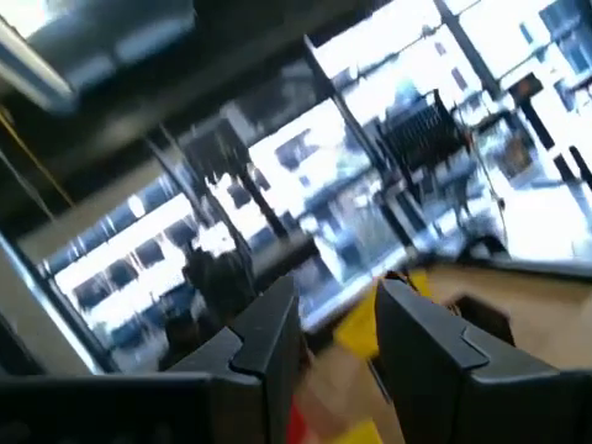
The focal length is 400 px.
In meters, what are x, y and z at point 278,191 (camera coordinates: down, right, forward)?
(-0.281, -0.165, 3.752)

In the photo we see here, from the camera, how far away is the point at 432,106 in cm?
266.5

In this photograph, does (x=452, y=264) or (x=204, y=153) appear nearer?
(x=452, y=264)

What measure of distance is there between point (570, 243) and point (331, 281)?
6.354 ft

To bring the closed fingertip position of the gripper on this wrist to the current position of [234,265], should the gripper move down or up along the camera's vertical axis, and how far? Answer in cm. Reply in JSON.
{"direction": "down", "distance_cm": 4.9}

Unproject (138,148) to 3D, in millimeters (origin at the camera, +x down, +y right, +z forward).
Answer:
(-660, -1414, 3622)

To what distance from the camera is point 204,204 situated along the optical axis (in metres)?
3.681

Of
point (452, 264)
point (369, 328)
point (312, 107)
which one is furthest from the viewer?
point (312, 107)

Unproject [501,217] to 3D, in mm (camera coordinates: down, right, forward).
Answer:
(-38, 1815, 3517)

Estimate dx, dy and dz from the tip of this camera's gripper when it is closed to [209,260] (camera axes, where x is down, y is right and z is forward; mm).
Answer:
(43, -150, 531)

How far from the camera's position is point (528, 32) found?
4.083m

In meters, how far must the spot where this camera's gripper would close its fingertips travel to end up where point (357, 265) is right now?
3.719

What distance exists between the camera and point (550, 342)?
357 mm

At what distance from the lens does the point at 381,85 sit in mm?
3846

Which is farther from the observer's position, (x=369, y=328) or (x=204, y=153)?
(x=204, y=153)

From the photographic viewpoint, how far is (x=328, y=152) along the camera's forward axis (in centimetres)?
378.6

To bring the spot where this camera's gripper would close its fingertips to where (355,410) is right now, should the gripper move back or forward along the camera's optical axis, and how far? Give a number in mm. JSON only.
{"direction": "forward", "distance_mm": 414}

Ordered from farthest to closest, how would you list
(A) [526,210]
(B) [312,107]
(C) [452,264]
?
(B) [312,107]
(A) [526,210]
(C) [452,264]

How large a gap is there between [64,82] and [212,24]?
4.987ft

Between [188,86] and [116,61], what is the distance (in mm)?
611

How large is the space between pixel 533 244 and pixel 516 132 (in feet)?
5.130

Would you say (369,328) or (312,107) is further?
(312,107)

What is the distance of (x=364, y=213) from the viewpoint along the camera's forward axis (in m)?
3.801

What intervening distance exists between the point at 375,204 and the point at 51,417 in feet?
12.275

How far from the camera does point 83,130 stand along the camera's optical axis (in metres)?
3.534

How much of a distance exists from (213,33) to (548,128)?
3259mm

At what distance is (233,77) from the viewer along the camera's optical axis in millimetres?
3689
